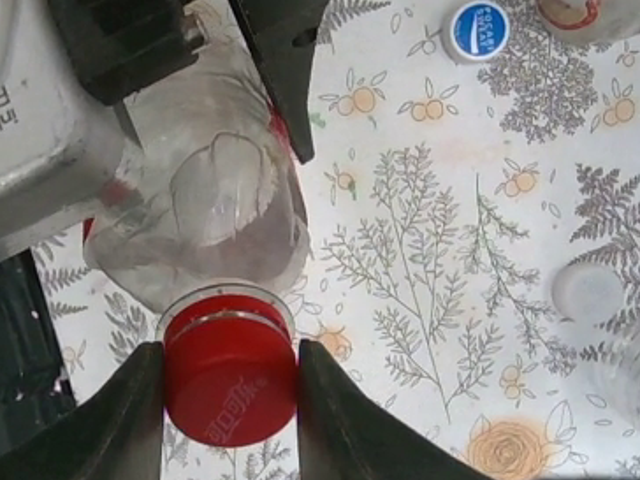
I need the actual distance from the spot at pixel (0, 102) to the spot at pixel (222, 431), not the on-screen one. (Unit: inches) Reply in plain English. Taking depth into account, the spot at pixel (0, 102) and the spot at pixel (222, 431) are 3.4 inches apart.
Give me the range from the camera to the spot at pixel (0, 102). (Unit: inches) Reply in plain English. By my estimate, the spot at pixel (0, 102) is 3.5 inches from the camera.
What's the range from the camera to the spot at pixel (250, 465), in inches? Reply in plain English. The z-distance from the camera to the spot at pixel (250, 465) is 15.5 inches.
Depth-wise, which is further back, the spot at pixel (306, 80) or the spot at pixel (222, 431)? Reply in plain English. Of the spot at pixel (306, 80) and the spot at pixel (222, 431), the more remote from the camera is the spot at pixel (306, 80).
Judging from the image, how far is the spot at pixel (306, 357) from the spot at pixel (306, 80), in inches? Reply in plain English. Measured in 3D, the distance from the spot at pixel (306, 357) to the spot at pixel (306, 80) is 4.0 inches.
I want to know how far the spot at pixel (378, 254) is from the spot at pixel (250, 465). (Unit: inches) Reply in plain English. As the crow flies, the spot at pixel (378, 254) to the spot at pixel (250, 465) is 5.6 inches.
